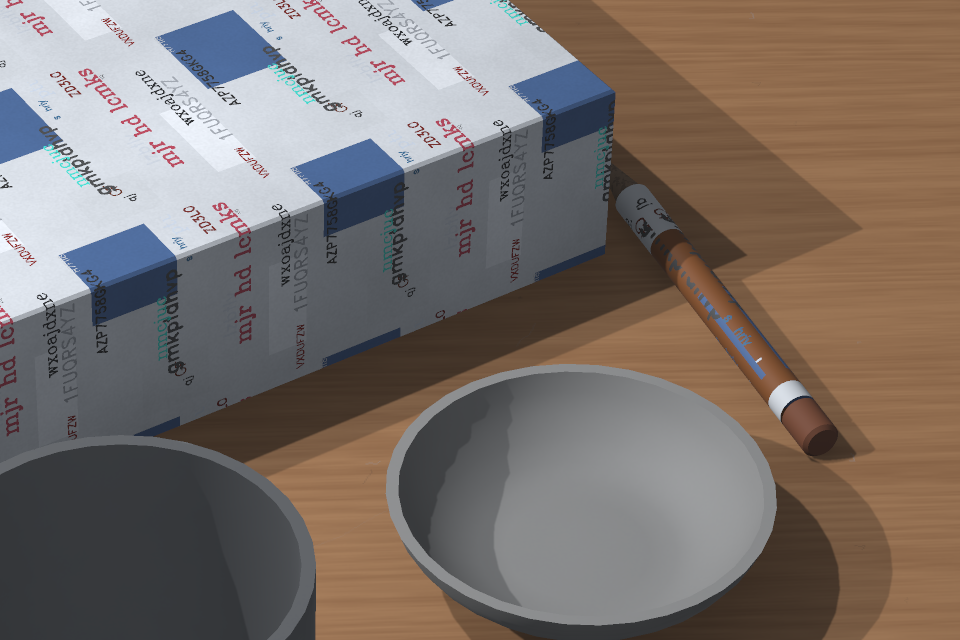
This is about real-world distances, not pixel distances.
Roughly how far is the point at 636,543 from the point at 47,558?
16.8 centimetres

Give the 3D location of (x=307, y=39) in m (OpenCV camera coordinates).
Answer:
(-0.045, -0.073, 1.037)

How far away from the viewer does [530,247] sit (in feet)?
3.409

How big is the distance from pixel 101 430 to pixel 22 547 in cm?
13.1

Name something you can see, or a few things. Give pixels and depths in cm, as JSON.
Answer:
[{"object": "bowl", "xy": [580, 500], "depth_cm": 97.7}]

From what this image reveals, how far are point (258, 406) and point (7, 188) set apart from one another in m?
0.085

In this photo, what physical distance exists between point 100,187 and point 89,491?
0.490 feet

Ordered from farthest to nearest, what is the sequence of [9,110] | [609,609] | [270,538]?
[9,110], [609,609], [270,538]

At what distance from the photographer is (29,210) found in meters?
0.977

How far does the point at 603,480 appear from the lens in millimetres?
983

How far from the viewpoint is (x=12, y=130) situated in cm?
100.2

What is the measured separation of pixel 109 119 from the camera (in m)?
1.007

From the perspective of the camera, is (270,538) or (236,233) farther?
(236,233)

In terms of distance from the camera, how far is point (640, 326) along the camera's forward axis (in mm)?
1036

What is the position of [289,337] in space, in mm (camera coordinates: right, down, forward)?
(-48, 4, 1004)

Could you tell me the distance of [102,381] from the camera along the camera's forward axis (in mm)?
974

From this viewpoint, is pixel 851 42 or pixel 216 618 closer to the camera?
pixel 216 618

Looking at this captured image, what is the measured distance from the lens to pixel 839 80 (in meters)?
1.124
